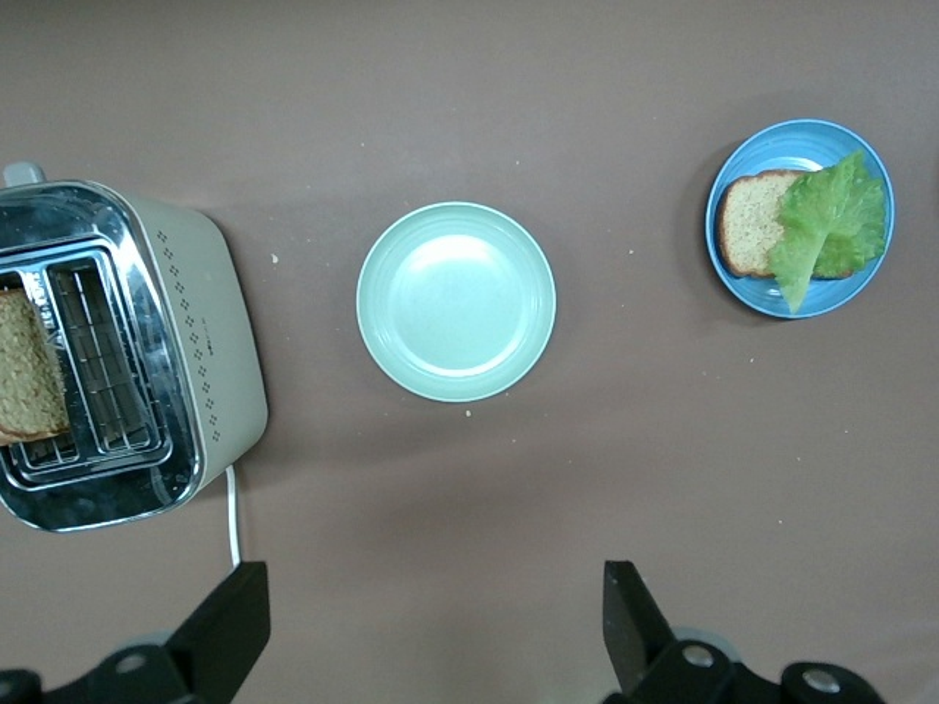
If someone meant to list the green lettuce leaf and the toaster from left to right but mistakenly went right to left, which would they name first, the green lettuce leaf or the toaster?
the green lettuce leaf
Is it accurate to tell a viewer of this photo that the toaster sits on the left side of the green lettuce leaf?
yes
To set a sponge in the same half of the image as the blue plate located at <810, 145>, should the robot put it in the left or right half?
right
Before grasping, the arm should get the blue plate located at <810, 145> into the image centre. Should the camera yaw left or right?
right
